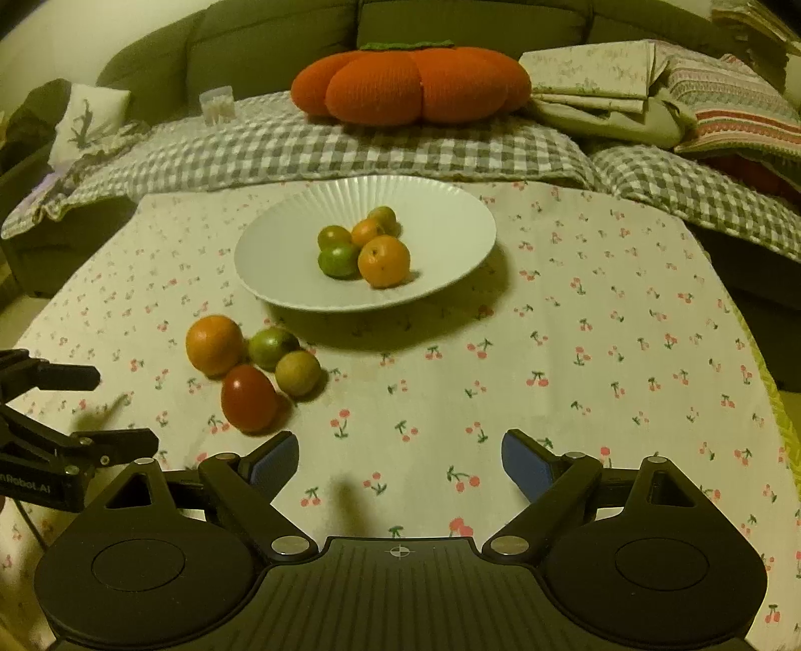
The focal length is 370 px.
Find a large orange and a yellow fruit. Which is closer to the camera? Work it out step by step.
Large orange: pixel (385, 258), depth: about 24.4 cm
Yellow fruit: pixel (299, 371), depth: about 21.3 cm
Comparison: 21.3 < 24.4
Answer: yellow fruit
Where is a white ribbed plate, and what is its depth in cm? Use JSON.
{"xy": [449, 229], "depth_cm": 30.6}
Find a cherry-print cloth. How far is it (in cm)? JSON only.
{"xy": [599, 335], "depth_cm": 24.4}
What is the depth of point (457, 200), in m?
0.318
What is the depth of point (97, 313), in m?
0.304
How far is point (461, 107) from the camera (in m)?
0.394
